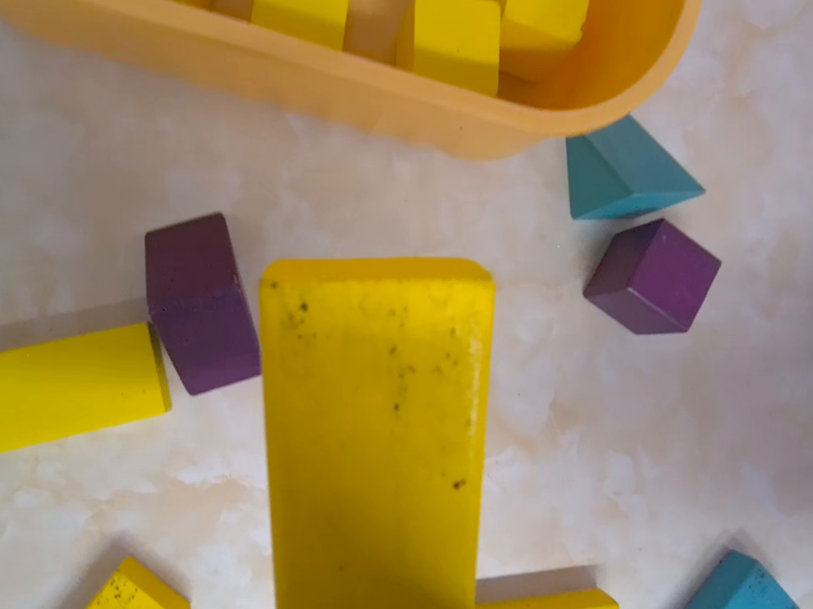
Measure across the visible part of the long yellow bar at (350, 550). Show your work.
Real size ≈ 2.9 cm
Edge pixels: (273, 552), (477, 548)
Apparent size = √((477 − 273)² + (552 − 548)²) = 204 px
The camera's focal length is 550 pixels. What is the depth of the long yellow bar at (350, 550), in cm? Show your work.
Depth = focal length × real size / apparent size = 550 × 2.9 / 204 = 7.8 cm
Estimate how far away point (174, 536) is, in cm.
20.0
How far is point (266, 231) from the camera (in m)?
0.20
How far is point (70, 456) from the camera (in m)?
0.19
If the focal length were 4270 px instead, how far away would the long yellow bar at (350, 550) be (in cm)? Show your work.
Depth = focal length × real size / apparent size = 4270 × 2.9 / 204 = 60.7 cm
